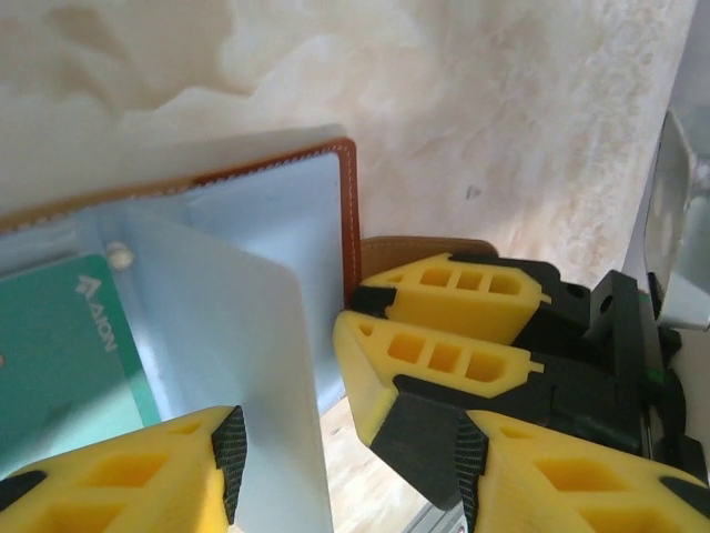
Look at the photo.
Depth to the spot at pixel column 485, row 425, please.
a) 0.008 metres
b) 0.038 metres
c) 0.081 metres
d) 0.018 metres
c
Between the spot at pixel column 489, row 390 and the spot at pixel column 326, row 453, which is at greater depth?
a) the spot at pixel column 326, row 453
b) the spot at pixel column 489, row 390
a
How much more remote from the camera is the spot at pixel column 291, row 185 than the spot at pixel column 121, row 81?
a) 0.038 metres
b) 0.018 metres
a
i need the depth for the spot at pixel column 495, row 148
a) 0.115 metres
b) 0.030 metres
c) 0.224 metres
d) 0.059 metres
c
